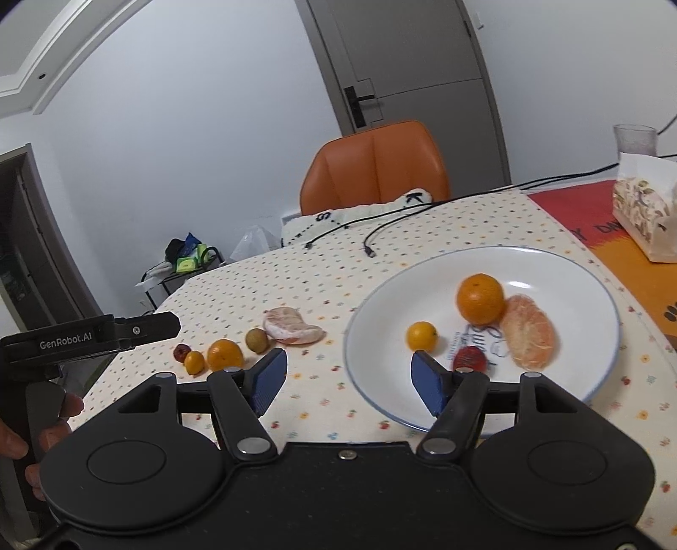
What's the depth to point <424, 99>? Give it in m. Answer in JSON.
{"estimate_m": 1.46}

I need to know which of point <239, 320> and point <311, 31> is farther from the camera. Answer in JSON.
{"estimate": "point <311, 31>"}

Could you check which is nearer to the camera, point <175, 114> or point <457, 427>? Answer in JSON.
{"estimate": "point <457, 427>"}

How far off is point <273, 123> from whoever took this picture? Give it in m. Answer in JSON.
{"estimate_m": 1.59}

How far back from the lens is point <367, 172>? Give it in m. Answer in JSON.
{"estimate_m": 0.93}

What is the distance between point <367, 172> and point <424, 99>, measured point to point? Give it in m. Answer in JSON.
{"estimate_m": 0.91}

